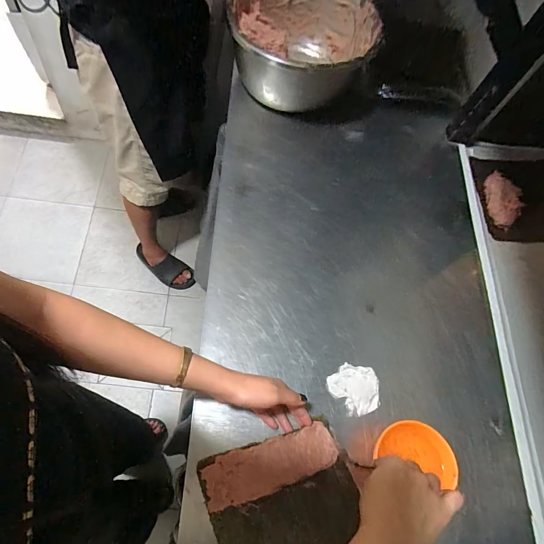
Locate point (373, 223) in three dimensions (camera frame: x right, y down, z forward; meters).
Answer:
(0.172, -0.078, 0.653)

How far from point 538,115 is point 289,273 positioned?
573mm

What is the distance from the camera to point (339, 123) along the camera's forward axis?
0.76m

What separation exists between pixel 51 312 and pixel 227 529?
35.0 cm

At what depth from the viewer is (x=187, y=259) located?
1.43 meters

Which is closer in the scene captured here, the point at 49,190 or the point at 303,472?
the point at 303,472

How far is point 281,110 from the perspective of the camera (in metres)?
0.76

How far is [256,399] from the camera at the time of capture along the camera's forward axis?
0.39 meters

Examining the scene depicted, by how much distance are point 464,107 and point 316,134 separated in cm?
29.0

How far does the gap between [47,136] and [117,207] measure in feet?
1.77

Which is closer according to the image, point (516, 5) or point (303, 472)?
point (303, 472)

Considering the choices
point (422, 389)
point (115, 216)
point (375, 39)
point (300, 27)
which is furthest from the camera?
point (115, 216)

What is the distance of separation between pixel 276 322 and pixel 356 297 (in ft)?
0.49

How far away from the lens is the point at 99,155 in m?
1.53

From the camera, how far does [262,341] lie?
52.5 centimetres

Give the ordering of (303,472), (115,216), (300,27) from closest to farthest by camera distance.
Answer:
(303,472) → (300,27) → (115,216)

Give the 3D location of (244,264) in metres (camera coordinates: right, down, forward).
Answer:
(-0.051, -0.007, 0.583)

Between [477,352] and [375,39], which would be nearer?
[477,352]

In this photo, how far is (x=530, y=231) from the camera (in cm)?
73.9

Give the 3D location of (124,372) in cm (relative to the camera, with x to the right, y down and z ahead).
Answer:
(-16.5, 11.3, 34.3)

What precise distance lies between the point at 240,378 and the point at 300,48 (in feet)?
2.49

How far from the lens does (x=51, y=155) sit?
156.8 cm

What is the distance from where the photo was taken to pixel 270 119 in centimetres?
77.0
